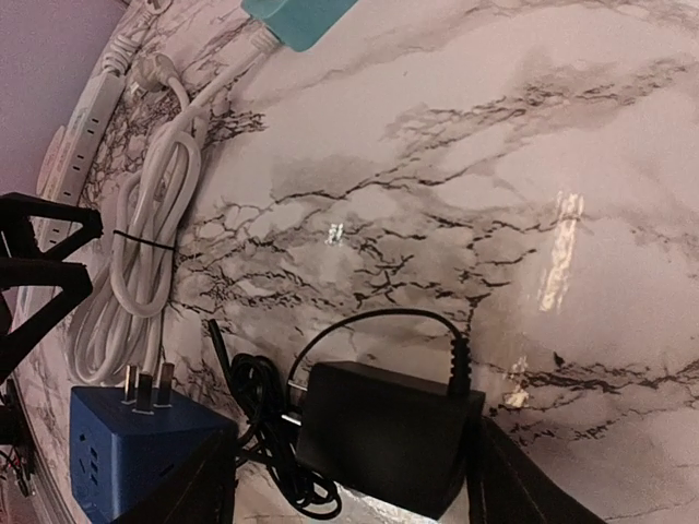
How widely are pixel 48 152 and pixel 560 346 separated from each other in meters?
0.61

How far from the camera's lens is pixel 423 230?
0.13m

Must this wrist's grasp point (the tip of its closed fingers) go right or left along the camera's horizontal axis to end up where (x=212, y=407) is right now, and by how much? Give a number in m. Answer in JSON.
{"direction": "left", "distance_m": 0.063}

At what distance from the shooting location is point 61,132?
0.39 meters

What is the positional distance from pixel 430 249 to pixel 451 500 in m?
0.08

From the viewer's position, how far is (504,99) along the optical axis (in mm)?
119

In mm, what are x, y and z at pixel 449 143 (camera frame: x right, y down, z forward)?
(39, -42, 128)

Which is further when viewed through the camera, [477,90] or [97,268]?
[97,268]

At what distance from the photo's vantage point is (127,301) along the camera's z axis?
169 millimetres

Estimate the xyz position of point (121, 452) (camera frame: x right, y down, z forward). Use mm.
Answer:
(-77, 68, 106)

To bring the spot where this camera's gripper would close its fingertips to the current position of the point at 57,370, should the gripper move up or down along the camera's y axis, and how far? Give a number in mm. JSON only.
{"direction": "down", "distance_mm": 62}

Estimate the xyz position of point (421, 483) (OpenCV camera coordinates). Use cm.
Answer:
(2.1, 5.7, 8.4)

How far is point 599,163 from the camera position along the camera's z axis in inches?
3.85

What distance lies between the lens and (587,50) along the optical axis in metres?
0.10

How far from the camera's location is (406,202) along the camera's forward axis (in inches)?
5.22

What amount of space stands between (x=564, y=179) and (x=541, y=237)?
0.02 m

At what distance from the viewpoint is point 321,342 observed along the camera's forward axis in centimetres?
14.0

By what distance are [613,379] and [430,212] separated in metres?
0.08

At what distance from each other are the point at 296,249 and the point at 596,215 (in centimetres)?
11.3

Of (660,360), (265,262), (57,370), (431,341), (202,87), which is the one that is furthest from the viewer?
(57,370)

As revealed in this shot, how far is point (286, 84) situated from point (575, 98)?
14.0 cm

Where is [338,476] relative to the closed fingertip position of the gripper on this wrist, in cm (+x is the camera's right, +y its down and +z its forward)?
(-0.2, 1.1, 0.3)

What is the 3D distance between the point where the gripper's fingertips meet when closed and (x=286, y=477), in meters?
0.04

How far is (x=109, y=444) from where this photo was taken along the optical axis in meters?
0.11

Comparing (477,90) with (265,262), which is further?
(265,262)

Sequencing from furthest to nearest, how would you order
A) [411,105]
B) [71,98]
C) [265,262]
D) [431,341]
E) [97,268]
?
[71,98] → [97,268] → [265,262] → [411,105] → [431,341]

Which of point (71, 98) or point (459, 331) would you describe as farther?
point (71, 98)
